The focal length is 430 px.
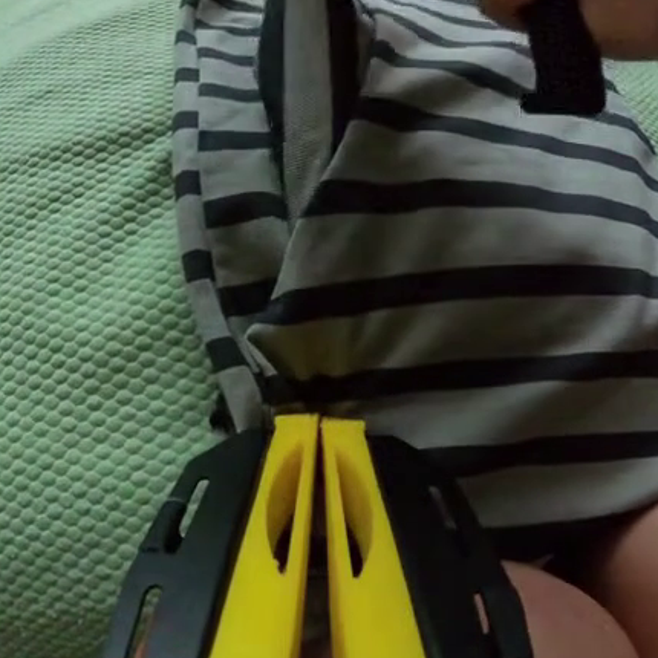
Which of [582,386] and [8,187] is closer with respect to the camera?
[582,386]

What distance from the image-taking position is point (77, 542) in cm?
15.5

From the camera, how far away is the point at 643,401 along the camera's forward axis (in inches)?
6.62

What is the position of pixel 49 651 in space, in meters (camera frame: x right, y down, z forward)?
(-0.148, 0.154, 0.148)

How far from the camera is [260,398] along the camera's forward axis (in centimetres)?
16.4

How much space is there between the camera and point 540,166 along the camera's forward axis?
0.658 ft

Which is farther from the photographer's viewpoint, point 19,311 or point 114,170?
point 114,170

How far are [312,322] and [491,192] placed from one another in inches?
3.94

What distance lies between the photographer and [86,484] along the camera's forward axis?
163mm

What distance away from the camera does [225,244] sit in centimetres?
18.2

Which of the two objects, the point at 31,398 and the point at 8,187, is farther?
the point at 8,187

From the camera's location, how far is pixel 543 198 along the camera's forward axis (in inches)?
7.42

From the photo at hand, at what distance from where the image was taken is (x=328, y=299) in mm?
168

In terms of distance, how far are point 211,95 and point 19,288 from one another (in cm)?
13.9

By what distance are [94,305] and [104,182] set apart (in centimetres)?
7.8

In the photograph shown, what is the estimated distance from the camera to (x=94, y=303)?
19.4 cm

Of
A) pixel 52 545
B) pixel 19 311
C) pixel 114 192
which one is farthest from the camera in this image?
pixel 114 192

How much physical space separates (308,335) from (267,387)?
0.026 m

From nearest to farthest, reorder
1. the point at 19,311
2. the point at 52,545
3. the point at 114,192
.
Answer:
the point at 52,545, the point at 19,311, the point at 114,192

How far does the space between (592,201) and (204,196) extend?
0.186 m

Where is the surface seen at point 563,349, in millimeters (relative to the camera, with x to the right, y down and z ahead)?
(102, 4, 172)

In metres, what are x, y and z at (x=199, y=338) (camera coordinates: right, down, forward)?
(-0.059, 0.003, 0.191)

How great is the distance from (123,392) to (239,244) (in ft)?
0.272
